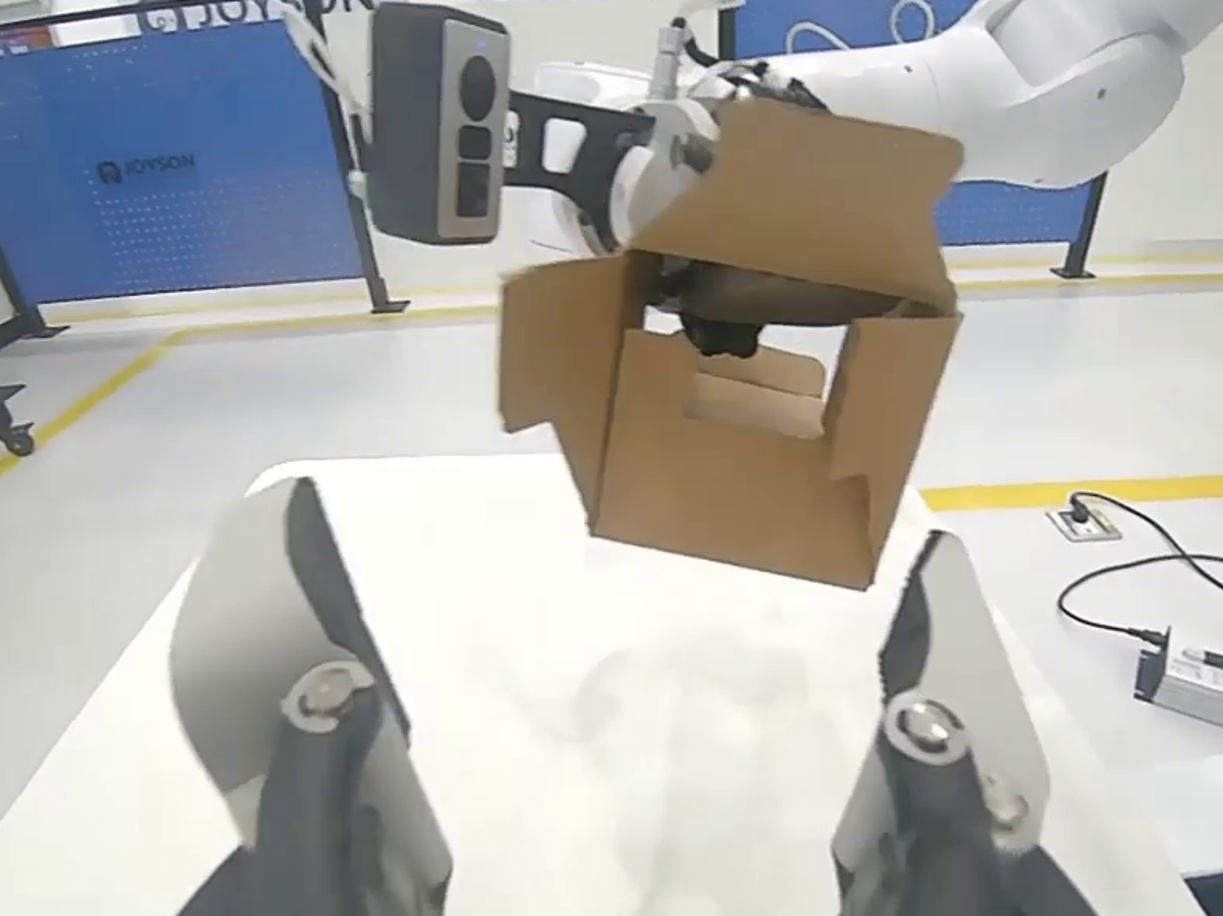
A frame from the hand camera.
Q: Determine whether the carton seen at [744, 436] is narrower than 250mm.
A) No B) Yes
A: B
